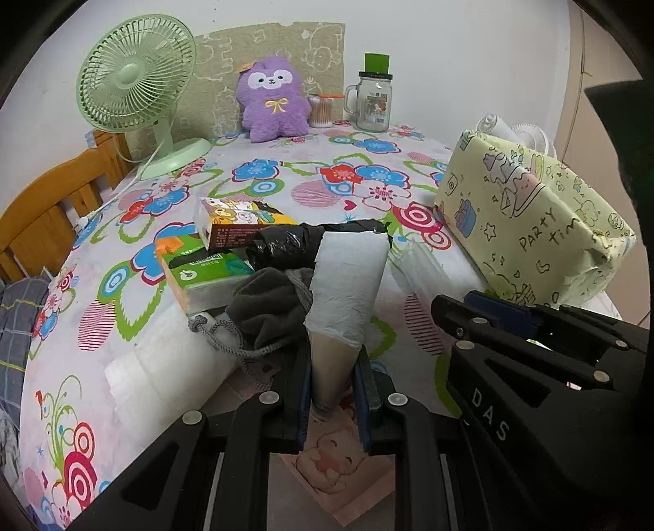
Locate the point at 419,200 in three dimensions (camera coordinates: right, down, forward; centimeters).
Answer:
(10.4, -9.9, 26.9)

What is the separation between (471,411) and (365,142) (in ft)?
1.523

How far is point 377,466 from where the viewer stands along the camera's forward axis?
0.097 m

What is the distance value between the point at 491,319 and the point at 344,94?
2.136 feet

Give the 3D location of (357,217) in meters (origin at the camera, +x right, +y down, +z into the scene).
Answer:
(0.028, -0.068, 0.242)

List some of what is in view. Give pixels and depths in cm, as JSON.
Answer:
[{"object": "paper roll", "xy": [348, 282], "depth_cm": 11.8}, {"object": "floral table", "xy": [286, 172], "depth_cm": 31.5}]

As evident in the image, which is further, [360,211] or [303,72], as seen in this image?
[303,72]

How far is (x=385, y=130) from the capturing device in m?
0.473

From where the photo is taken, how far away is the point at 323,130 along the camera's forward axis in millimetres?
471

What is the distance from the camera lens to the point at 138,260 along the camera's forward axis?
8.06 inches

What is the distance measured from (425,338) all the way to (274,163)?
1.049 ft

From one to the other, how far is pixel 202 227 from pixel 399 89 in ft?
2.201

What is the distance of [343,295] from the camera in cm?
11.5

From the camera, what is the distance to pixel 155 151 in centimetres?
34.3

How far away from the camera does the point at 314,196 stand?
0.882 ft

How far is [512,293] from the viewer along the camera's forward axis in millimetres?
153

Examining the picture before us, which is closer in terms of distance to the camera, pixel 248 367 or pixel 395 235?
pixel 248 367

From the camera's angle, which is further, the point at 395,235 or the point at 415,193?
the point at 415,193
